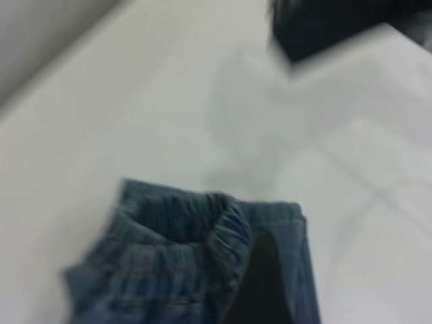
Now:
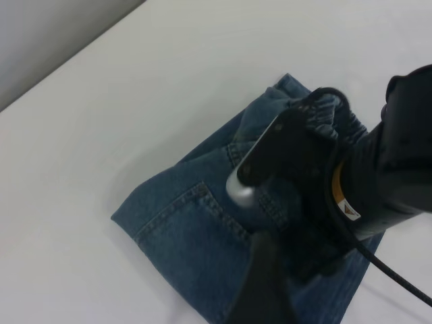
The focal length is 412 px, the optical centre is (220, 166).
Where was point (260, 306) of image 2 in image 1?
on the gripper
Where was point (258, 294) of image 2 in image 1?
on the gripper
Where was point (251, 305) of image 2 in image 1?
on the gripper
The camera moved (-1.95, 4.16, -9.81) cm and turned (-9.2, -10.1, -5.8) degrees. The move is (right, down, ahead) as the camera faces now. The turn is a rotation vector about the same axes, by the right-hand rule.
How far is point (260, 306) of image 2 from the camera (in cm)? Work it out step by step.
Same point in image 1: it moves with the camera, so can't triangulate
Depth ≈ 8.7 cm
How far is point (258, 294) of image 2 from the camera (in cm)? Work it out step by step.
Same point in image 1: it moves with the camera, so can't triangulate
Depth ≈ 9.2 cm
